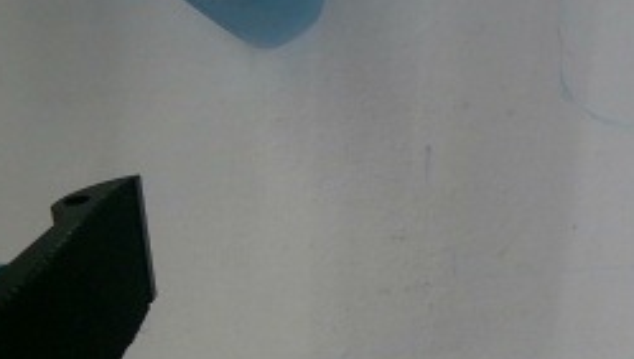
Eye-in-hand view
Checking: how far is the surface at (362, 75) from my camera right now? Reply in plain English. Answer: 25.1 cm, roughly.
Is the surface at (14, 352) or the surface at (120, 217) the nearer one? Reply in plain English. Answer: The surface at (14, 352) is closest.
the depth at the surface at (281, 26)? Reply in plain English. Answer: 20.2 cm or so.
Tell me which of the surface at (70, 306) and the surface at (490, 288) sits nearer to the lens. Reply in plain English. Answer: I'd say the surface at (70, 306).
